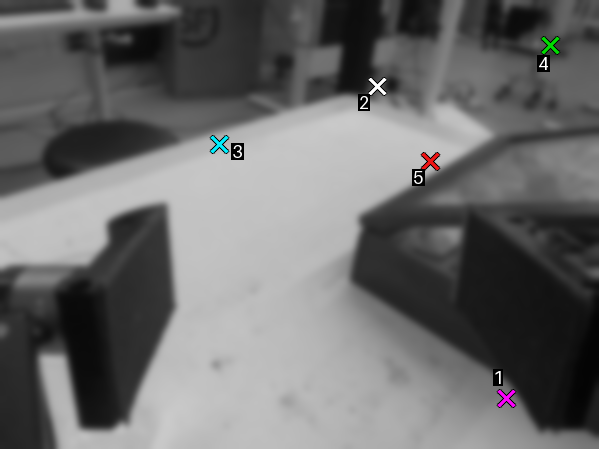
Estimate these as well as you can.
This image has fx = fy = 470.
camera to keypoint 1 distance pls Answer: Somewhere near 11.7 in.
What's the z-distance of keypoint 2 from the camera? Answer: I'd estimate 109.8 in.
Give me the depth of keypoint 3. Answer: The depth is 22.9 in.
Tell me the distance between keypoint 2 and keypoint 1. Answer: Close to 105.5 in.
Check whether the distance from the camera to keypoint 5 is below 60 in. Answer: yep
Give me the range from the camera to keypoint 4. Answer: Depth: 143.4 in.
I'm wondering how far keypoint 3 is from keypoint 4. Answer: Best guess: 152.5 in.
